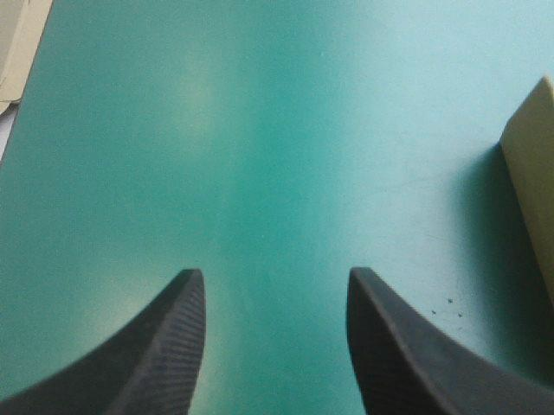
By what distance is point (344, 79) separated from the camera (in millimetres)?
340

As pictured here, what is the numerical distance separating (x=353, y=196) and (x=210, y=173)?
109 millimetres

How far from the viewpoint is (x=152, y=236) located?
31.9cm

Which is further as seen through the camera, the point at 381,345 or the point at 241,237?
the point at 241,237

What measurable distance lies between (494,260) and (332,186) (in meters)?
0.117

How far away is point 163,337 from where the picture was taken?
0.271ft

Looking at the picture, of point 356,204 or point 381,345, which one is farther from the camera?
point 356,204

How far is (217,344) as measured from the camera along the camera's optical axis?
29.0cm

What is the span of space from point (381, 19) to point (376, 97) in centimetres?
6.7

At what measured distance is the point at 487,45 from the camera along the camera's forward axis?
1.080ft

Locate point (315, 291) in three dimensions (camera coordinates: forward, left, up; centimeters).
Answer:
(29.4, -2.9, -7.3)

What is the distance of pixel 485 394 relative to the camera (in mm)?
62

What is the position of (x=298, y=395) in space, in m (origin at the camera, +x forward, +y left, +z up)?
(0.275, -0.016, -0.134)

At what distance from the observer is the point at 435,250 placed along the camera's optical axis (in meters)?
0.293

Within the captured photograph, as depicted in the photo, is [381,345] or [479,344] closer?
[381,345]

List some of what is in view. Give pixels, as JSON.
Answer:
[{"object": "box", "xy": [533, 164]}]

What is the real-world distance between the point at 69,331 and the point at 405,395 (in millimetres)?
295

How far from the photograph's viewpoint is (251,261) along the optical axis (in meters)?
0.305
